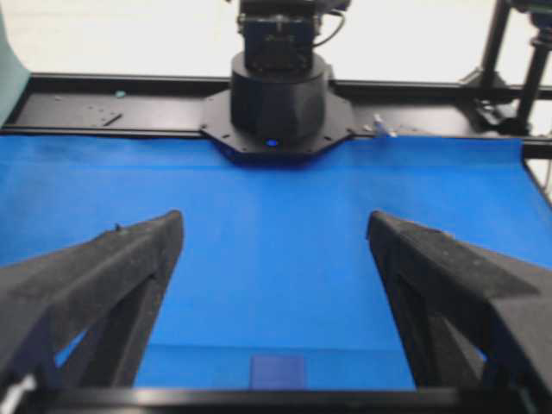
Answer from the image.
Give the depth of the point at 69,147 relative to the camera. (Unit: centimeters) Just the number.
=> 69.1
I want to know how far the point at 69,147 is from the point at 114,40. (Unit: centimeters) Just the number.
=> 190.1
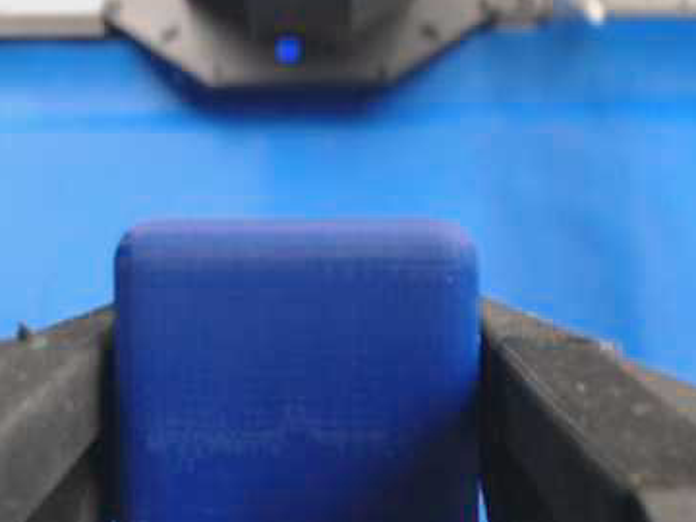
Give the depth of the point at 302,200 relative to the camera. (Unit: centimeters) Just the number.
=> 56.1
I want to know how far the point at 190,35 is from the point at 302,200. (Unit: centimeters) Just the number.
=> 10.8
